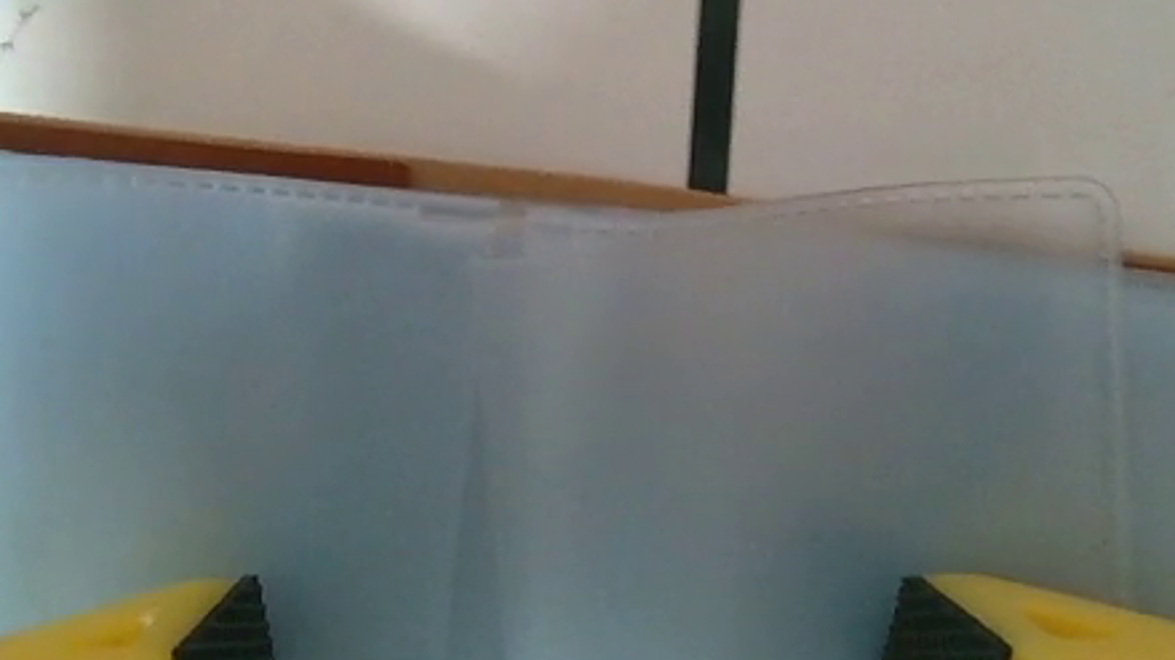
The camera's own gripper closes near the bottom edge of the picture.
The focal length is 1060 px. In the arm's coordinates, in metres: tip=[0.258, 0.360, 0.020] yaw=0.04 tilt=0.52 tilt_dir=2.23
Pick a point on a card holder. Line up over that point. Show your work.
Card holder: at (781, 447)
Spot straight below the gripper: (586, 630)
Gap right in the image ≈ 0.017 m
Gap up in the image ≈ 0.016 m
Image right, in the arm's axes = (cos(yaw), sin(yaw)) = (cos(0.04), sin(0.04)) = (0.999, 0.040)
Image up, in the arm's axes = (-sin(yaw), cos(yaw)) = (-0.040, 0.999)
Move = gap right × image right + gap up × image up = 0.017 × (0.999, 0.040) + 0.016 × (-0.040, 0.999) = (0.016, 0.017) m
Goal = tip + move = (0.258, 0.360) + (0.016, 0.017) = (0.274, 0.377) m
Length of the move = √(0.016² + 0.017²) = 0.023 m
Lined up before moving (within 0.02 m)? 0.023 ≥ 0.02, so no
